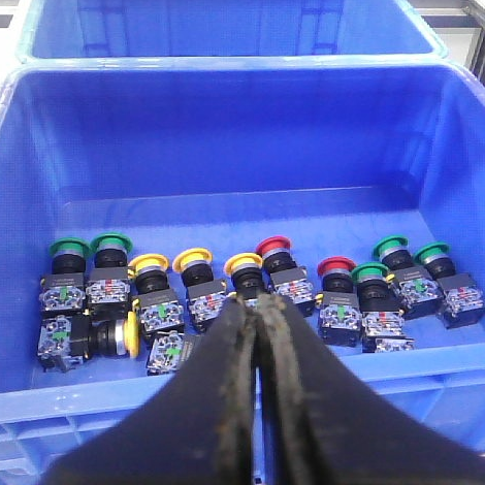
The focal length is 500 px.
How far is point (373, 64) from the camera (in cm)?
49.1
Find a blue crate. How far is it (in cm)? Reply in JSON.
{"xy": [71, 23], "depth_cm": 66.8}
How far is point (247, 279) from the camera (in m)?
0.464
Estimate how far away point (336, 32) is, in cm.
78.8
